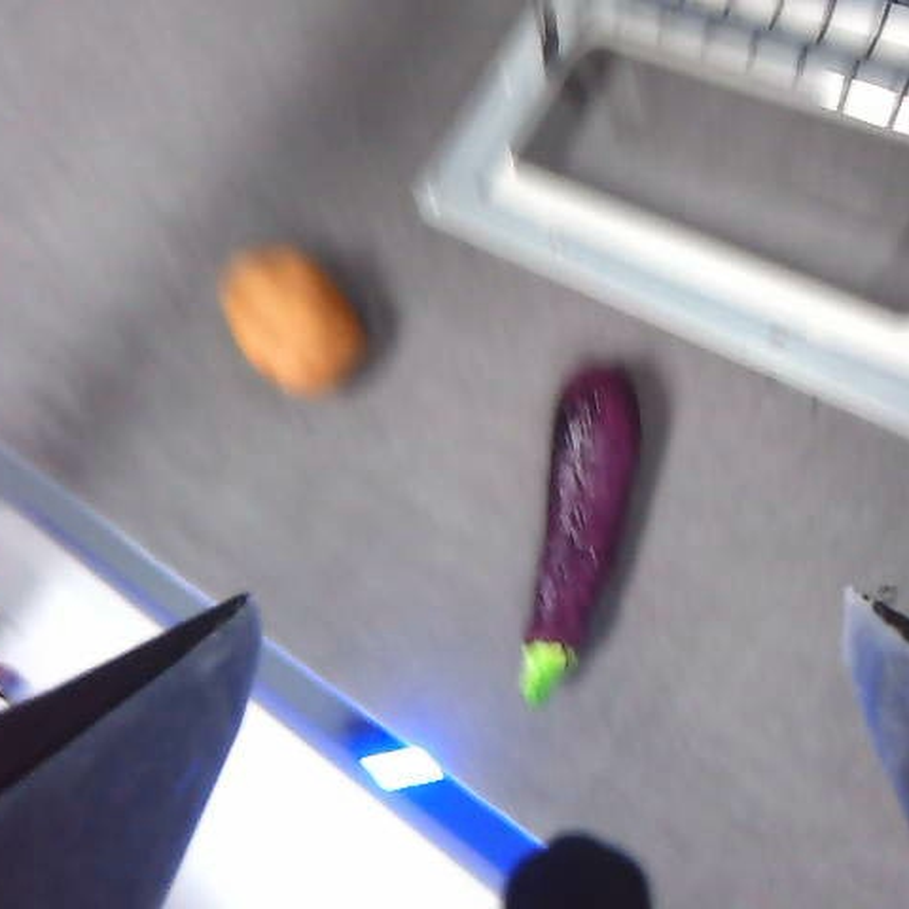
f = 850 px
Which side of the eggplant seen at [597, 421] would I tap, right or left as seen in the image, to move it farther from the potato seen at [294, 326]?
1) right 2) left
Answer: 2) left
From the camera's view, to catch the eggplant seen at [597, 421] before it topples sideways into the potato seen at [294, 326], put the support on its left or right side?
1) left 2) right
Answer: 1) left
